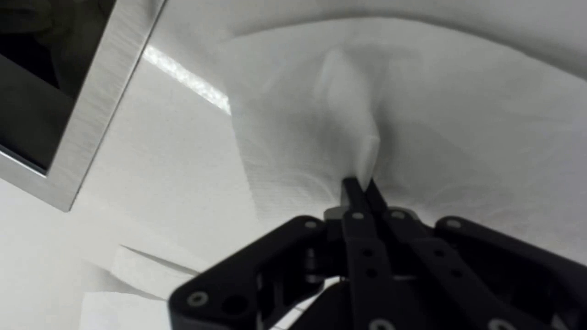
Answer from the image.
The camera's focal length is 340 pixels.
Question: For the log: distance between pixel (330, 39) and pixel (81, 298), in centimeters?
Answer: My estimate is 23.1 cm.

Question: Estimate the camera's range to pixel (289, 91). Give it in centimeters.
Answer: It's 15.6 cm away.

Question: Is pixel (257, 251) nearer to the point the photo was taken from than pixel (30, 212)?
Answer: yes

Question: Where along the depth axis is pixel (81, 298), counting from the camera, in centimeters?
Answer: Approximately 22.8 cm.

Question: distance camera pixel (151, 67)
Give it in centimeters.
Answer: About 15.6 cm.

Question: What is the true 3D distance from pixel (257, 251) to pixel (196, 100), in centimeters?
Answer: Straight line: 8.9 cm.

Question: how far away is pixel (330, 39) from the camera in this shot
Give it in centimeters.
Answer: Looks like 14.5 cm.

Question: Give the depth of pixel (196, 100) relative to the camera. Give it in centimeters.
Answer: Maybe 16.1 cm.

